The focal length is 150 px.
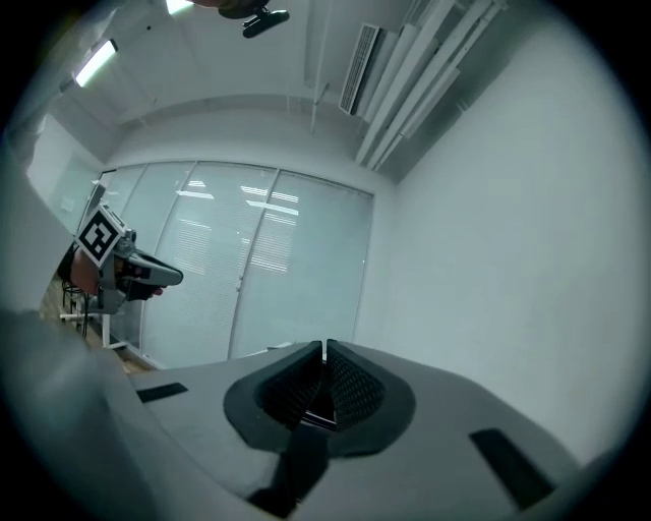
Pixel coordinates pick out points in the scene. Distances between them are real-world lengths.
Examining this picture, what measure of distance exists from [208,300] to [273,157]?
1.70 metres

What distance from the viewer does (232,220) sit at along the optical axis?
1353 mm

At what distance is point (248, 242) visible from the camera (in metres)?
1.35

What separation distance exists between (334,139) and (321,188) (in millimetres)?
878

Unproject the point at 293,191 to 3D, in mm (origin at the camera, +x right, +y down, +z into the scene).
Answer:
(-339, -770, 1518)

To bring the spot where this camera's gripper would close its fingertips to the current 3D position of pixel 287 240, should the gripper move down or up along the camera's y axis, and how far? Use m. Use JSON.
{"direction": "up", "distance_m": 0.279}

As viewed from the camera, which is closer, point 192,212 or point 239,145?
point 192,212

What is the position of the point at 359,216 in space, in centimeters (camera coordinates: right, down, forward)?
(37.1, -52.5, 160.4)

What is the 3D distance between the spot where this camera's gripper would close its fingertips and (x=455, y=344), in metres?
0.98

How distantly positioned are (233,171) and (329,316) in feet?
6.20

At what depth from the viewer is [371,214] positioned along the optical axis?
5.367 ft

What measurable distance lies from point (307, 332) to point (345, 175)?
1748mm

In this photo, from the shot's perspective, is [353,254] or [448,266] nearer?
[448,266]

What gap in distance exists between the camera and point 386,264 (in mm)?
1544

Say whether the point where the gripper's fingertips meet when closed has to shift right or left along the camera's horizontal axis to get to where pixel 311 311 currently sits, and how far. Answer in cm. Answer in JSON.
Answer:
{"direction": "left", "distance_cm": 11.8}

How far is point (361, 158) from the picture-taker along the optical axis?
162.9 cm

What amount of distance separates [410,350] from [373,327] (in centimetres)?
47.4

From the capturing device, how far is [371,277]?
149.1 centimetres

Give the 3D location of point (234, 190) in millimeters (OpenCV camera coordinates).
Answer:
(-970, -786, 1404)

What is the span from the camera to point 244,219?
4.515ft

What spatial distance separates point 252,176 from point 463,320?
2174 mm

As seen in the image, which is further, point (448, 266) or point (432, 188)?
point (432, 188)

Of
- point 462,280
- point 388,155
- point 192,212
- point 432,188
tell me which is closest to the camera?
point 462,280

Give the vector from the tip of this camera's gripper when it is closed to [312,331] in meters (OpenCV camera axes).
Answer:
(-0.108, 0.556, 1.223)

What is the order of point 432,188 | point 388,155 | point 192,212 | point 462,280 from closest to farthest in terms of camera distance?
point 462,280 → point 432,188 → point 192,212 → point 388,155

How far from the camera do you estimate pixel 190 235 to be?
1253 millimetres

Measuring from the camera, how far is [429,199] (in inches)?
44.14
